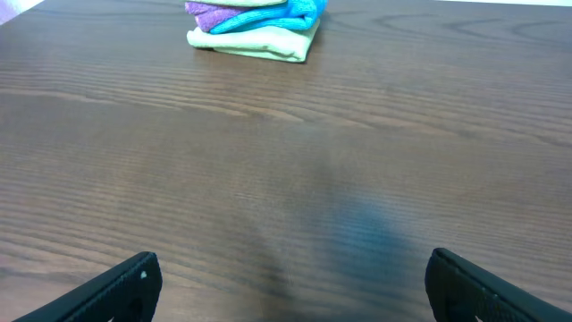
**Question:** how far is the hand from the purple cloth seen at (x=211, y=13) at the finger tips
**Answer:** 36.5 cm.

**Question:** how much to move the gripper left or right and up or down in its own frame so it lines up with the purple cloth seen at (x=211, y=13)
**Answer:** 9.8 cm left; 7.9 cm up.

